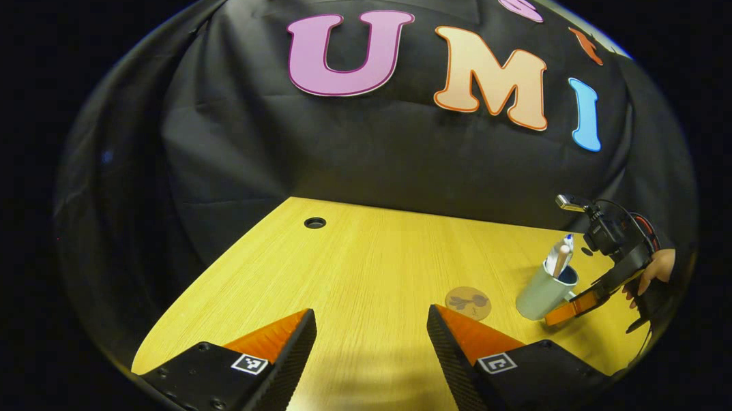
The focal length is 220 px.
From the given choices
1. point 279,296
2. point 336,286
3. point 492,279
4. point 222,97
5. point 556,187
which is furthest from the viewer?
point 556,187

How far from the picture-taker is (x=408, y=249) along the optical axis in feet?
1.492

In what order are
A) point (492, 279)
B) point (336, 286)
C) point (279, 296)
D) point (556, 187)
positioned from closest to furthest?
point (279, 296) → point (336, 286) → point (492, 279) → point (556, 187)

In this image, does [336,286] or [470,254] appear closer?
[336,286]

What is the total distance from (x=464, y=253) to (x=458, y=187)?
0.218 m

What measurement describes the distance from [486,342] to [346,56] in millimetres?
587

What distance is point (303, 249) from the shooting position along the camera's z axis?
41.6 cm

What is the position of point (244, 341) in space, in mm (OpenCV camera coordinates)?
(-66, 80, 80)

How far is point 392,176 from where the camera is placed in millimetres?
575

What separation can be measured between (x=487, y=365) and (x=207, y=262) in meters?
0.884

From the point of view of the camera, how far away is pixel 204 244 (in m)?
0.601

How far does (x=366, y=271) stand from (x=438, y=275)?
137 millimetres

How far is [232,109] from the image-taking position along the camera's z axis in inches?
17.99

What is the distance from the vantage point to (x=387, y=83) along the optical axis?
436 mm

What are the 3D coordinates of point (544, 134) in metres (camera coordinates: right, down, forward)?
(0.504, -0.244, 0.438)

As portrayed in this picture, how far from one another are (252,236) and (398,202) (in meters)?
0.398

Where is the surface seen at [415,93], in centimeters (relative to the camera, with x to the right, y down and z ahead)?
(11.4, -30.2, 44.4)

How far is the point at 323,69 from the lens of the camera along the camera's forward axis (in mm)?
418

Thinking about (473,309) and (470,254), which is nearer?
(473,309)

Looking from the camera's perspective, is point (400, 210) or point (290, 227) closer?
point (290, 227)

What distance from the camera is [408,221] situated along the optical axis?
57.5 cm

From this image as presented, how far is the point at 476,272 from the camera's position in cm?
38.7

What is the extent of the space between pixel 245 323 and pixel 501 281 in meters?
0.464
